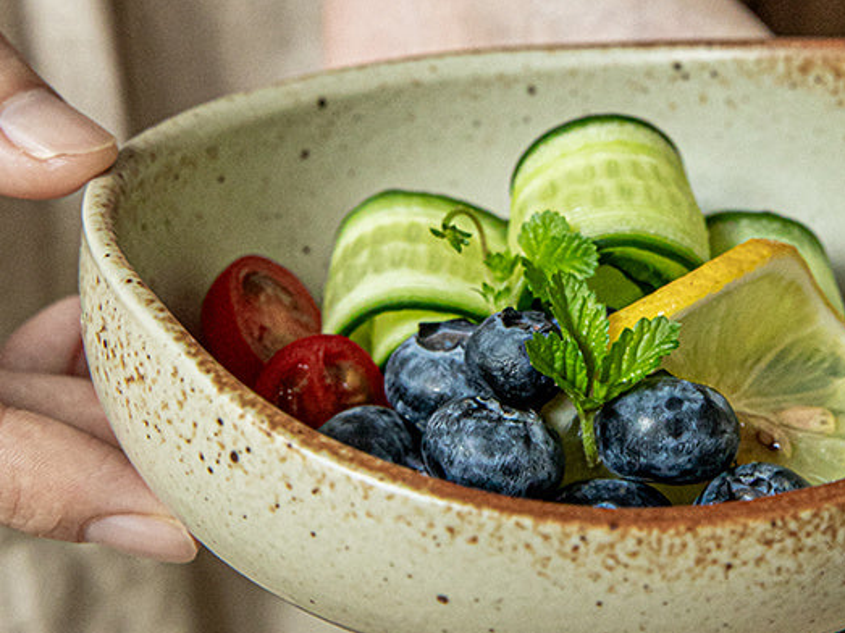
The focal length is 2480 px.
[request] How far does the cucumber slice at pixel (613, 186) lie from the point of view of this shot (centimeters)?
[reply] 36.5
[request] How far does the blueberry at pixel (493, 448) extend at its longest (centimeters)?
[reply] 1.9
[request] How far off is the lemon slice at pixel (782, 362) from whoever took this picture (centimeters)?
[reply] 36.8
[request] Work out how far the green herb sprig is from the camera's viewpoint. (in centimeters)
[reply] 34.7
